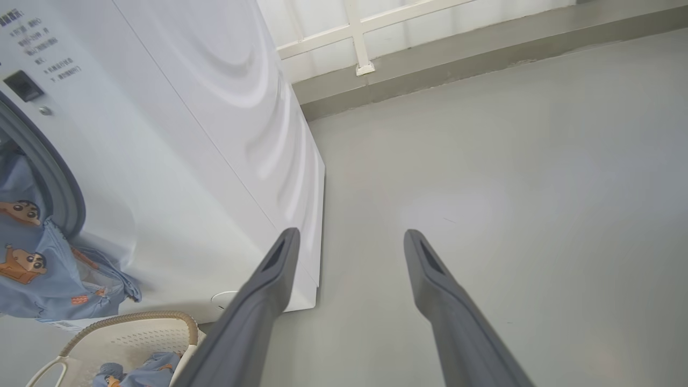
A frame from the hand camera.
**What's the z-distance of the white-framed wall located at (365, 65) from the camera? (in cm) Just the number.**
95.0

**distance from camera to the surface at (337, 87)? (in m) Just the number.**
0.949

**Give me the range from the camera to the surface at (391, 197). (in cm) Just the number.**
61.9

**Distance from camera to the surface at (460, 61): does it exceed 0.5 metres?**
yes

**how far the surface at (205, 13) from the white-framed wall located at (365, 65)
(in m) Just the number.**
0.729

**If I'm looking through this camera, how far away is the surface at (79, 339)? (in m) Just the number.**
0.434

